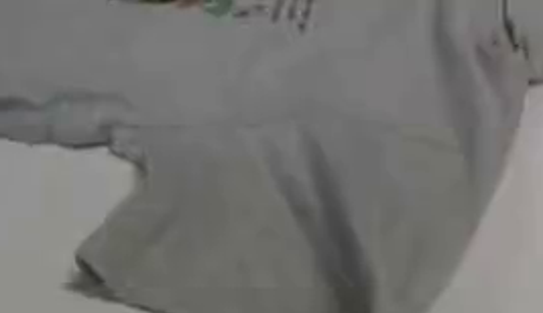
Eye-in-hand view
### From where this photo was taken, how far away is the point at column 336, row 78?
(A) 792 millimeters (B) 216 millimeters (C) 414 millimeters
C

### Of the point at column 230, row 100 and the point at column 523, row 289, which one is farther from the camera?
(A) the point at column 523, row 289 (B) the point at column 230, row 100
B

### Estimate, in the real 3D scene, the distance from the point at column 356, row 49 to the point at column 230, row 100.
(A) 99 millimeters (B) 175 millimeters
A

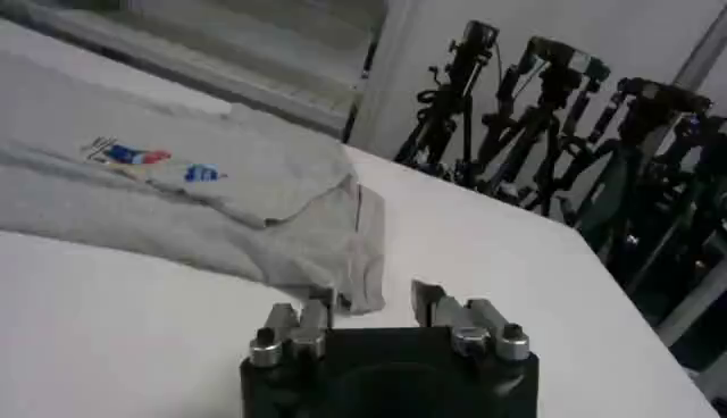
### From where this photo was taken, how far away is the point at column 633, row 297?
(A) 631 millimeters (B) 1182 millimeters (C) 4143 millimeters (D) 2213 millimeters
B

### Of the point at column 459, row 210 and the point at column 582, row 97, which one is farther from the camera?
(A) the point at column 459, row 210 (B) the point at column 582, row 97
B

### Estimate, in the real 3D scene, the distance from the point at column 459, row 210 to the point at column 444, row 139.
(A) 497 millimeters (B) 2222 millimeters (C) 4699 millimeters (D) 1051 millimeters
A

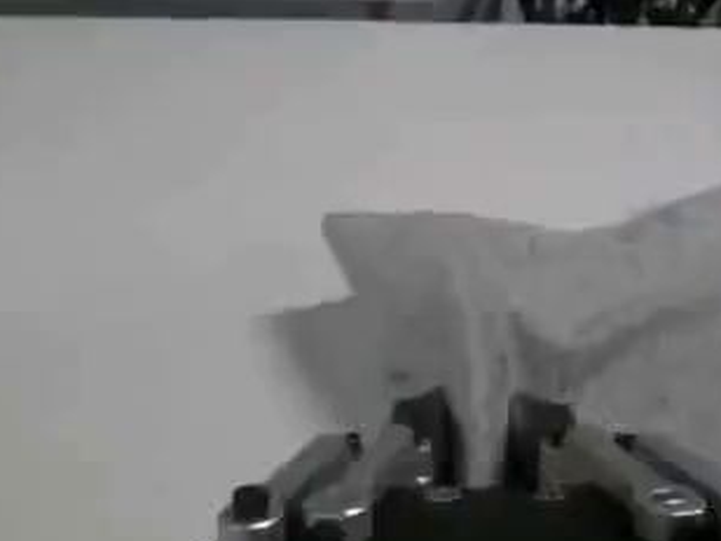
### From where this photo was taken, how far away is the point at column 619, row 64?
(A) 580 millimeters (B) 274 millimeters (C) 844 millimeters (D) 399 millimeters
A

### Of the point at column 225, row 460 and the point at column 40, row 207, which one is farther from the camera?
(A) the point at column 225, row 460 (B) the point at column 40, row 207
B

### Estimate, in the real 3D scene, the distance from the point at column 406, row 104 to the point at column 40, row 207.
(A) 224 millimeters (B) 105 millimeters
A

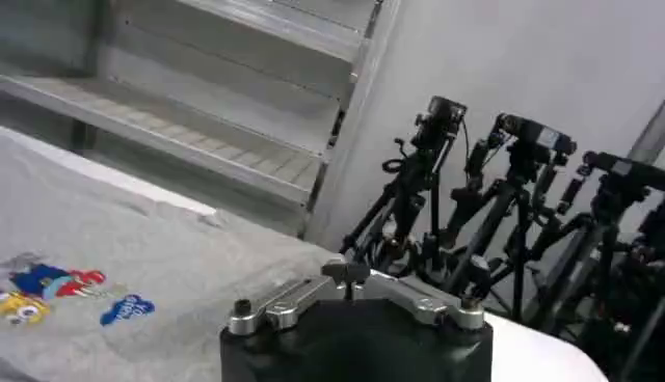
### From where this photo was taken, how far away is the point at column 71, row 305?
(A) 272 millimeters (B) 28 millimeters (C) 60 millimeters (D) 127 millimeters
A

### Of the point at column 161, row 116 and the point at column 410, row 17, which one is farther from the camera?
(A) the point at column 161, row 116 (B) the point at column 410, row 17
B

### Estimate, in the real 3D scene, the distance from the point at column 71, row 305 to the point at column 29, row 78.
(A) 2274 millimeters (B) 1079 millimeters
B

